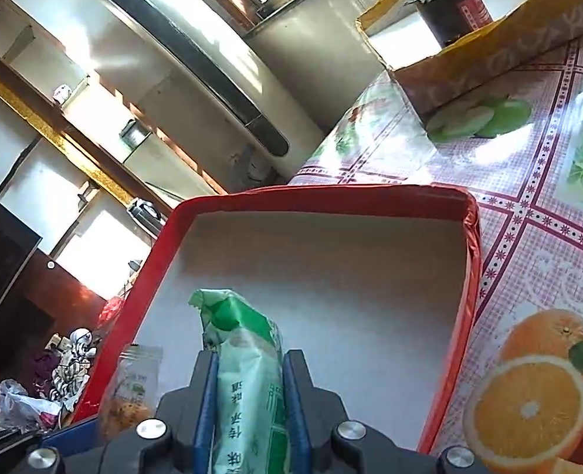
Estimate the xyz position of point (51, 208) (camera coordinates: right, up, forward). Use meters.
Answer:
(-1.257, 0.181, 1.604)

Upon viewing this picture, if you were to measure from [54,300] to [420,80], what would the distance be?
6.603 feet

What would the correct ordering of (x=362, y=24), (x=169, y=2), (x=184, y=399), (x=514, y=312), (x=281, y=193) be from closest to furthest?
(x=184, y=399)
(x=514, y=312)
(x=281, y=193)
(x=362, y=24)
(x=169, y=2)

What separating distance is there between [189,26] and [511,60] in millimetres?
1676

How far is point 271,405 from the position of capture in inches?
3.75

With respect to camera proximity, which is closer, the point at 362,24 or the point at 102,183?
the point at 362,24

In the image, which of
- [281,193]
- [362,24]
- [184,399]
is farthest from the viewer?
[362,24]

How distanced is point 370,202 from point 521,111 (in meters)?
0.111

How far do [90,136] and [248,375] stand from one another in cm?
188.2

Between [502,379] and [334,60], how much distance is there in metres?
1.678

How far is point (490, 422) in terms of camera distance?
0.319 ft

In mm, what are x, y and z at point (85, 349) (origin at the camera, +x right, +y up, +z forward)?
(-1032, -559, 1545)

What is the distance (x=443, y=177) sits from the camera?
17.3cm

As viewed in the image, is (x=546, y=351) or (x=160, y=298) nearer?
(x=546, y=351)

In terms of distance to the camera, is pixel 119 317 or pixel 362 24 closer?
pixel 119 317

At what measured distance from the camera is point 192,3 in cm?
146.4

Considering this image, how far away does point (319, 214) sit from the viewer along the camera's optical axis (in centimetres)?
17.9

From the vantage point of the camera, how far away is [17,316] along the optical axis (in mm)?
1495

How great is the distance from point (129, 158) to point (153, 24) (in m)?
0.713

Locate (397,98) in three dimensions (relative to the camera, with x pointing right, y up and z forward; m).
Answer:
(0.082, 0.105, 0.253)

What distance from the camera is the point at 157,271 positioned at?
0.230 m

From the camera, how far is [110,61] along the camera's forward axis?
5.098 feet

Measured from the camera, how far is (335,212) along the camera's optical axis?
0.564 ft
